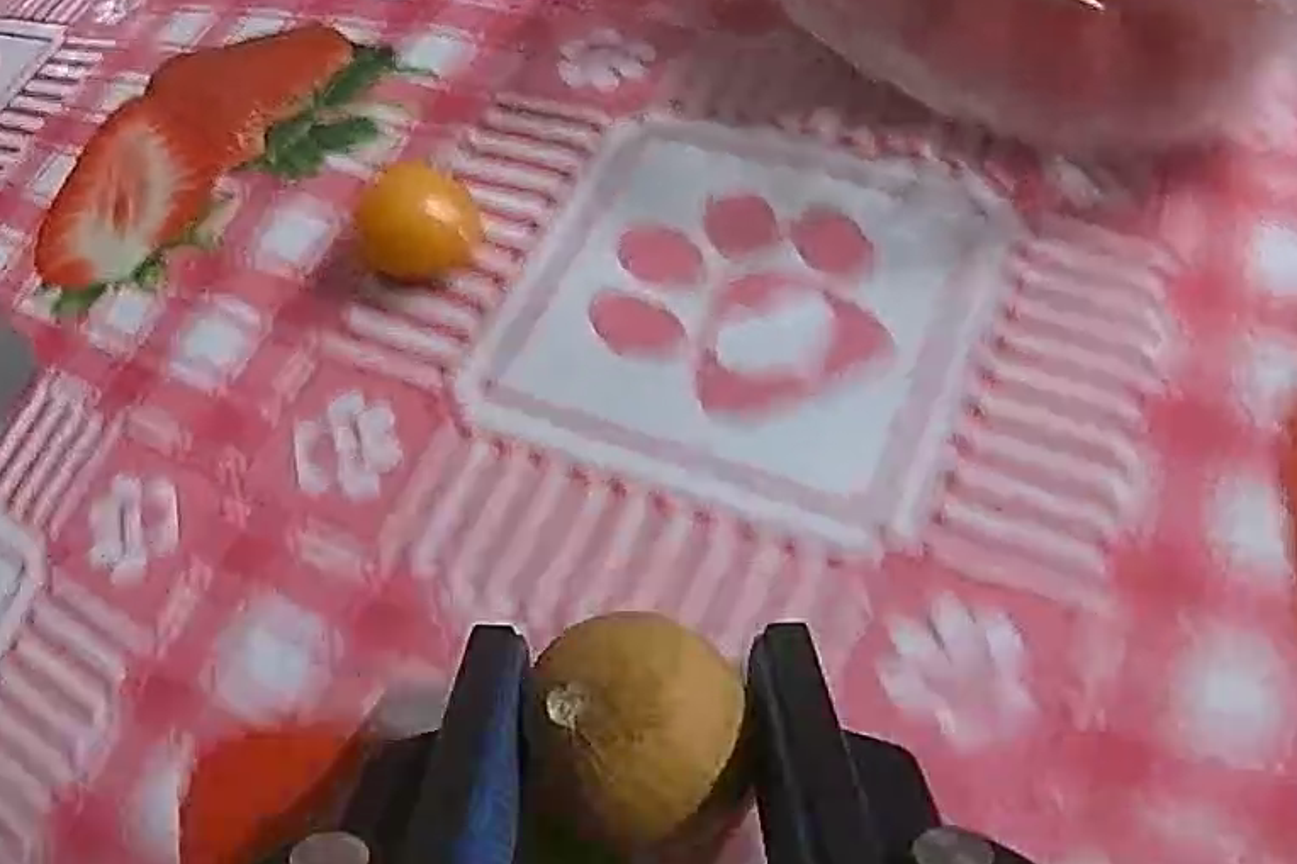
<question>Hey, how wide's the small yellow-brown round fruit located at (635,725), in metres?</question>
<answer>0.020 metres</answer>
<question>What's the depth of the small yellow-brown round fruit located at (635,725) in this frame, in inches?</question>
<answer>4.0 inches</answer>
